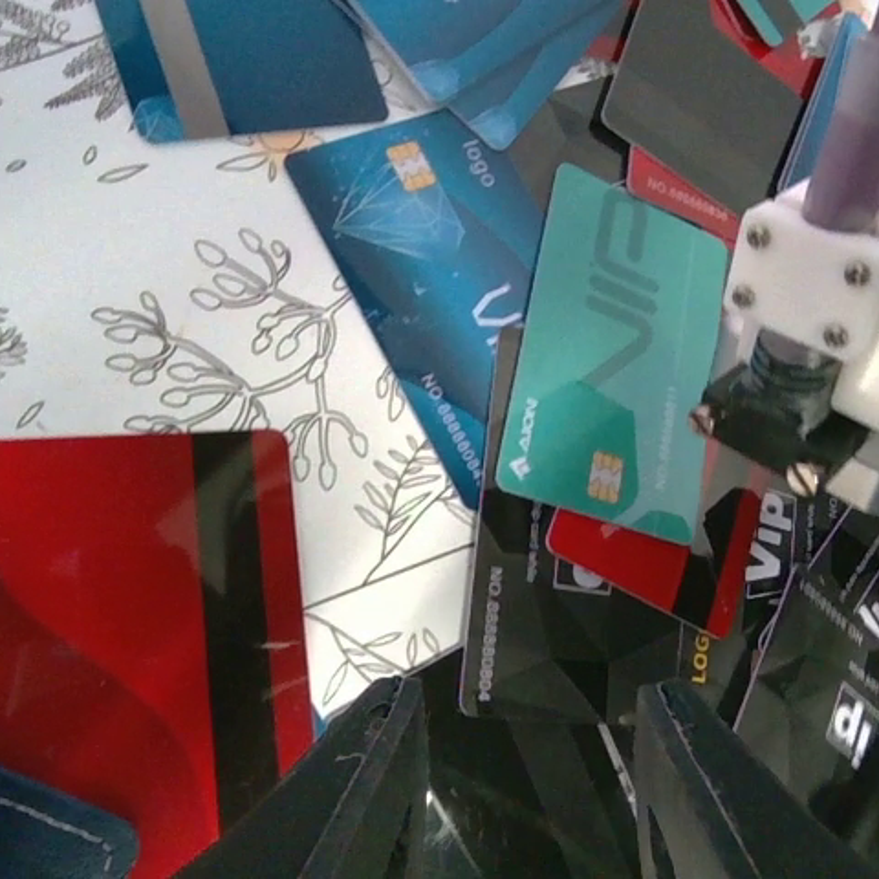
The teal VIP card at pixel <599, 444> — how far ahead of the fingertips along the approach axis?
4 in.

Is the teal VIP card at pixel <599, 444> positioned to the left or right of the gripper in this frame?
Right.

